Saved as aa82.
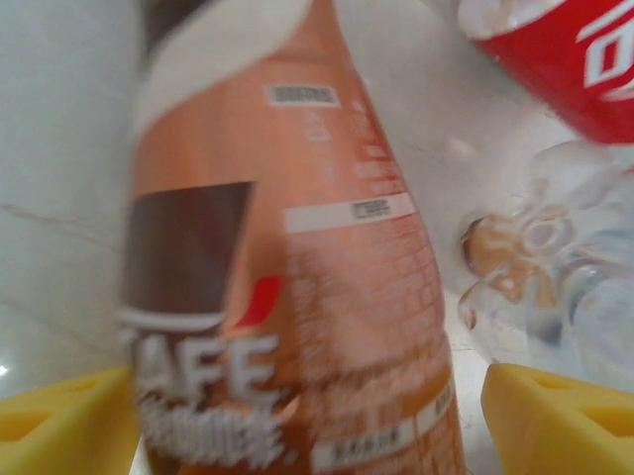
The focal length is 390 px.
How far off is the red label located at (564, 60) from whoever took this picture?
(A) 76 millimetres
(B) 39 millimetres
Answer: (A) 76 millimetres
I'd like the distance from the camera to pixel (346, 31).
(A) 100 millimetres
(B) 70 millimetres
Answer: (A) 100 millimetres
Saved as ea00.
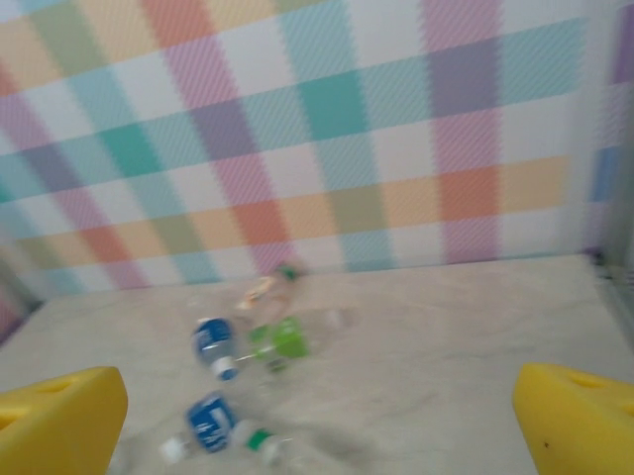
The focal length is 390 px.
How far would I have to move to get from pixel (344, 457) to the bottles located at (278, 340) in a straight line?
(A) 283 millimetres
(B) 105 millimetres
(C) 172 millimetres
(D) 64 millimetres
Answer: (C) 172 millimetres
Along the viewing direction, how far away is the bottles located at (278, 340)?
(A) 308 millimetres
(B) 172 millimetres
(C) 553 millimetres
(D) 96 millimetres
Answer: (C) 553 millimetres
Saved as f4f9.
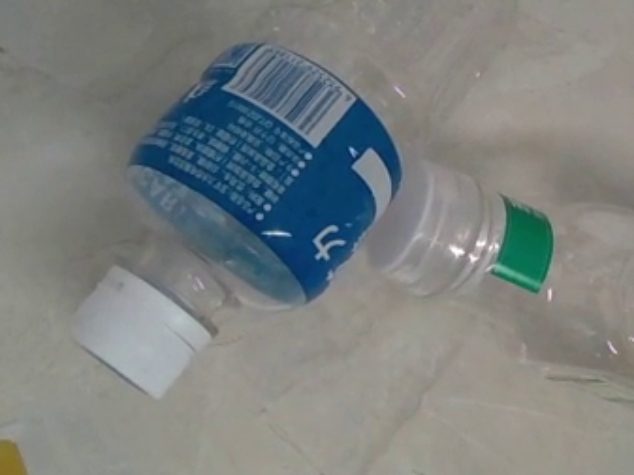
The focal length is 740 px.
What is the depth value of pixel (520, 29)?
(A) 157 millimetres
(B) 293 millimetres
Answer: (B) 293 millimetres
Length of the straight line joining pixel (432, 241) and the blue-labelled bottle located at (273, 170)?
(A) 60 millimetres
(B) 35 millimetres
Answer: (A) 60 millimetres
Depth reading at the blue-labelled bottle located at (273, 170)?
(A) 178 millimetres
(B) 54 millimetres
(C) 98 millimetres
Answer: (A) 178 millimetres
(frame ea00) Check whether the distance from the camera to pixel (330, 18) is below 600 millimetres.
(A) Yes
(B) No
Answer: (A) Yes
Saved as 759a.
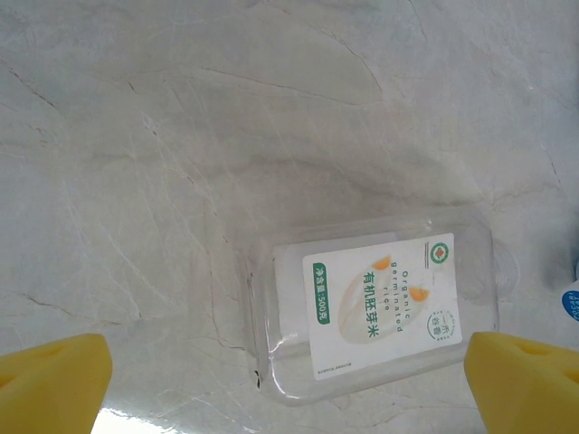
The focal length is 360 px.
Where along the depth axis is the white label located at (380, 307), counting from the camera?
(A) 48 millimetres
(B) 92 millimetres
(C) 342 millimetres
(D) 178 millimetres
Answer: (D) 178 millimetres
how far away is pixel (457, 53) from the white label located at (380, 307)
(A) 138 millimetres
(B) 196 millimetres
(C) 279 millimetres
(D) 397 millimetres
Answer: (B) 196 millimetres
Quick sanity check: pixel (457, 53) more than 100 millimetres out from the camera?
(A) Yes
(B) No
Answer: (A) Yes
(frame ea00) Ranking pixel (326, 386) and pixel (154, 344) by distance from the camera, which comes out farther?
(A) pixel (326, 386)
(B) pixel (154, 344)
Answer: (B) pixel (154, 344)
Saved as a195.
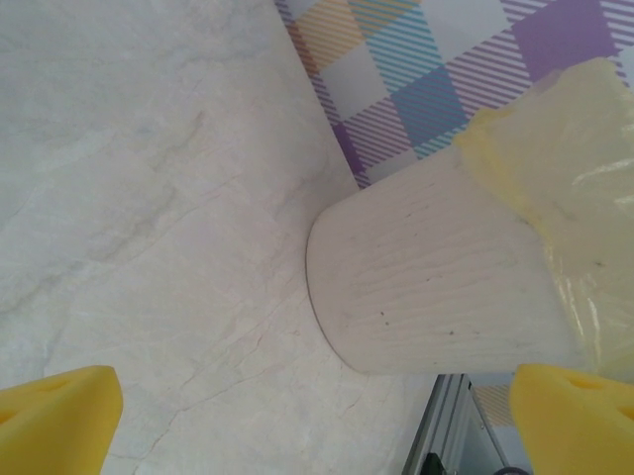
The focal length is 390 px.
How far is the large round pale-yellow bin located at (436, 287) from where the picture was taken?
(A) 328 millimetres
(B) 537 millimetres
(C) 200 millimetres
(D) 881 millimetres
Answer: (A) 328 millimetres
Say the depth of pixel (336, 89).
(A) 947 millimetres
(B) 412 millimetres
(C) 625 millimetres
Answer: (C) 625 millimetres
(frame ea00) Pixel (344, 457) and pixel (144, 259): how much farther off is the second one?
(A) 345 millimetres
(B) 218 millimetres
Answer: (A) 345 millimetres
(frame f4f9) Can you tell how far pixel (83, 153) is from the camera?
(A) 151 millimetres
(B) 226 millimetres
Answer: (B) 226 millimetres
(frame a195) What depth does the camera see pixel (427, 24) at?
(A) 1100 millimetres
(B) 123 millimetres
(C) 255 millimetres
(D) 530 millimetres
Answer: (D) 530 millimetres
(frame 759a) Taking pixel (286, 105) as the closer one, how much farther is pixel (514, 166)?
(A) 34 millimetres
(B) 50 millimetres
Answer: (B) 50 millimetres
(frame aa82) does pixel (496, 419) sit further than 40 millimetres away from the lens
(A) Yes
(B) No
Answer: (A) Yes
